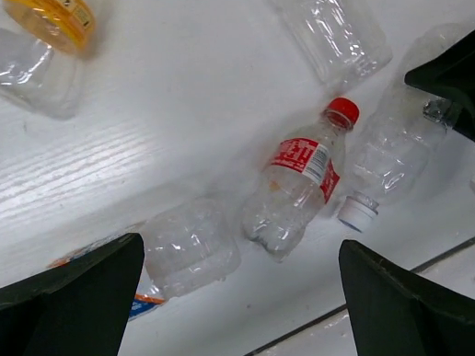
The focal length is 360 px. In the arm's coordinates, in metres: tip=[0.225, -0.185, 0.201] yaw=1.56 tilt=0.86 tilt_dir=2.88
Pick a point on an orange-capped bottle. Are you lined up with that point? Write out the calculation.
Orange-capped bottle: at (28, 34)
Where the gripper would land if it went straight down: (196, 212)
Offset right in the image ≈ -0.129 m
Offset up in the image ≈ 0.141 m
Image right, in the arm's axes = (cos(yaw), sin(yaw)) = (cos(1.56), sin(1.56)) = (0.011, 1.000)
Image up, in the arm's axes = (-sin(yaw), cos(yaw)) = (-1.000, 0.011)
Move = offset right × image right + offset up × image up = -0.129 × (0.011, 1.000) + 0.141 × (-1.000, 0.011) = (-0.142, -0.127) m
New position = tip + move = (0.225, -0.185) + (-0.142, -0.127) = (0.083, -0.312) m
Length of the move = √((-0.142)² + (-0.127)²) = 0.191 m
Lined up (within 0.02 m)? 0.191 ≥ 0.02, so no
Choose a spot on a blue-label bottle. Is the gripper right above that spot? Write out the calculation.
Blue-label bottle: at (185, 251)
Where the gripper would land if it went straight down: (196, 212)
Offset right in the image ≈ -0.011 m
Offset up in the image ≈ -0.027 m
Image right, in the arm's axes = (cos(yaw), sin(yaw)) = (cos(1.56), sin(1.56)) = (0.011, 1.000)
Image up, in the arm's axes = (-sin(yaw), cos(yaw)) = (-1.000, 0.011)
Move = offset right × image right + offset up × image up = -0.011 × (0.011, 1.000) + (-0.027) × (-1.000, 0.011) = (0.027, -0.011) m
New position = tip + move = (0.225, -0.185) + (0.027, -0.011) = (0.252, -0.196) m
Length of the move = √(0.027² + (-0.011)²) = 0.029 m
Lined up (within 0.02 m)? 0.029 ≥ 0.02, so no
